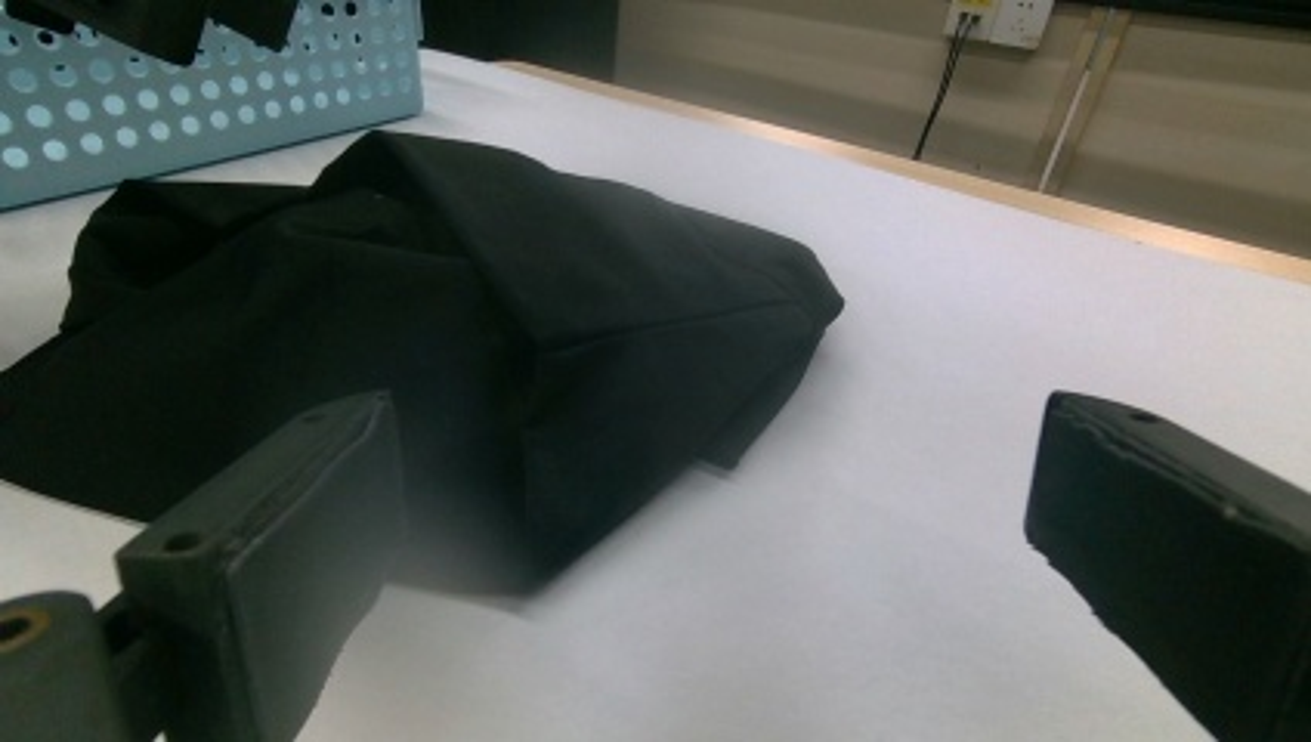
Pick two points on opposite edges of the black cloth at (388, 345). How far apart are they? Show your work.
Actual size ≈ 24.8 cm
Edges: (72, 291), (773, 412)
Size in the image = √((773 − 72)² + (412 − 291)²) = 711 px
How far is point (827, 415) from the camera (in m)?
0.222
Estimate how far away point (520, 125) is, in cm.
45.7
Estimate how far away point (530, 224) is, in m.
0.192
